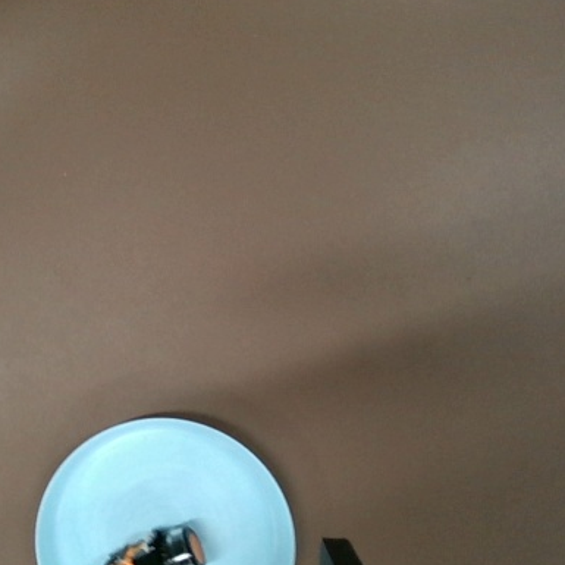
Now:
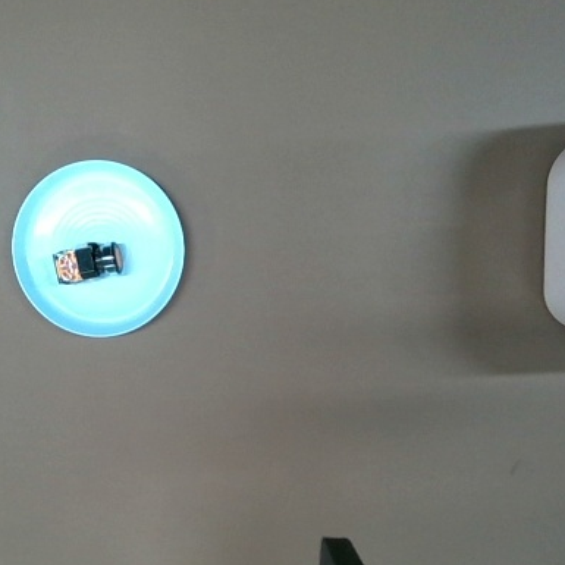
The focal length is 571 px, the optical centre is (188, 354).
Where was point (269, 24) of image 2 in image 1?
[335, 172]
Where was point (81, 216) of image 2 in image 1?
[129, 496]
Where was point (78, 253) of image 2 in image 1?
[138, 561]
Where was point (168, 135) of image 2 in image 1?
[226, 356]
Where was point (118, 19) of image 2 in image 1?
[119, 218]
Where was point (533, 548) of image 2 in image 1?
out of view
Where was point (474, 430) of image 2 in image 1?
out of view
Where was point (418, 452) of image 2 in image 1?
out of view
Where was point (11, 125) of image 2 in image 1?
[2, 392]
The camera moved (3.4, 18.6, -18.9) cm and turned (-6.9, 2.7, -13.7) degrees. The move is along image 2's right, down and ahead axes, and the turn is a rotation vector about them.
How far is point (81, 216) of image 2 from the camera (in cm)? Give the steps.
Match in image 1: (129, 496)
Lens distortion: small
Without the rotation = (129, 496) rotated by (6.9, -2.7, 13.7) degrees = (80, 405)
Parallax in y = 405 - 216 = 189 px
Pixels from centre = 405 - 354 = 51 px
Depth = (focal length × move down - pixels from centre × move ahead) / parallax = (571 × 18.6 - 51 × (-18.9)) / 189 = (10620.6 - (-963.9)) / 189 = 11584.5 / 189 = 61.3 cm
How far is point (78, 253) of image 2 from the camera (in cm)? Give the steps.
Match in image 1: (138, 561)
Lens distortion: small
Without the rotation = (138, 561) rotated by (6.9, -2.7, 13.7) degrees = (75, 468)
Parallax in y = 468 - 253 = 215 px
Pixels from centre = 468 - 354 = 114 px
Depth = (focal length × move down - pixels from centre × move ahead) / parallax = (571 × 18.6 - 114 × (-18.9)) / 215 = (10620.6 - (-2154.6)) / 215 = 12775.2 / 215 = 59.4 cm
